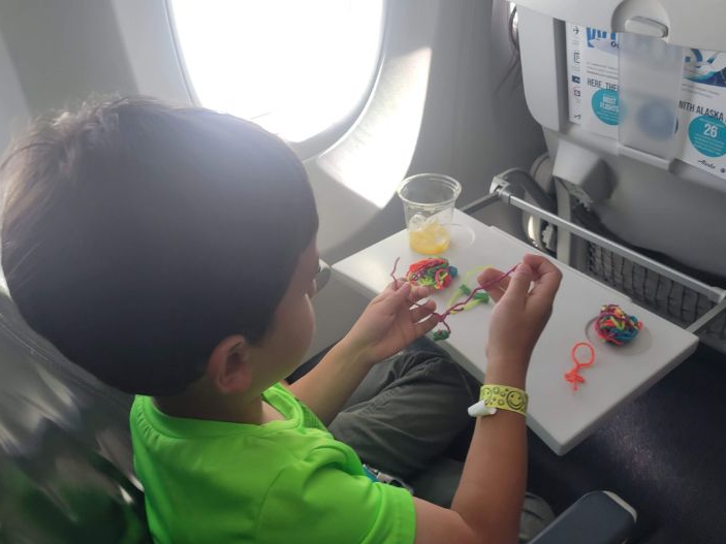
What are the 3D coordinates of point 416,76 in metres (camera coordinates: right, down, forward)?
(0.12, -0.43, 1.40)

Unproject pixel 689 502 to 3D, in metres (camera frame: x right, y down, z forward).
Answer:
(0.65, 0.46, 1.26)

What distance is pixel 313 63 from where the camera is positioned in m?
1.40

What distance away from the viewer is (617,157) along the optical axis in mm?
1138

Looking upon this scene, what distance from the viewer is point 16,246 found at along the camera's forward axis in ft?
1.50

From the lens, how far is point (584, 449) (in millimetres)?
1394

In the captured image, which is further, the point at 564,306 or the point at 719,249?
the point at 719,249

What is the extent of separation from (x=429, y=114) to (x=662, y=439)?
0.89 meters

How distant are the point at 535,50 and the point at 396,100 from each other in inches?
14.9

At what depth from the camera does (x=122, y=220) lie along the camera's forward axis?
44 centimetres

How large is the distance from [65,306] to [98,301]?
0.09ft

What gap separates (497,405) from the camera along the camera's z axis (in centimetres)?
72

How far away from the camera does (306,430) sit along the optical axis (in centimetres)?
62

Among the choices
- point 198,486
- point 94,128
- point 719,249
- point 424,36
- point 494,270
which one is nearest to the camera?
point 94,128

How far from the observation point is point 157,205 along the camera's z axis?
1.45 ft

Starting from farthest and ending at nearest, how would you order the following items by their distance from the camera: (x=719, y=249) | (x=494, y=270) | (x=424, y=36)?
(x=424, y=36) → (x=719, y=249) → (x=494, y=270)

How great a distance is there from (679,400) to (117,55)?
1367 millimetres

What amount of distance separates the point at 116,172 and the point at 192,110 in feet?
0.29

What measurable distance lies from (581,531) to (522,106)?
4.08ft

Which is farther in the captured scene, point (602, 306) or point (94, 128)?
point (602, 306)

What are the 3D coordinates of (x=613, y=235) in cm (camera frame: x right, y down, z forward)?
(52, -8, 133)

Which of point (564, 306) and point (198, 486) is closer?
point (198, 486)

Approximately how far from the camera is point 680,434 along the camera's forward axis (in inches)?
55.0
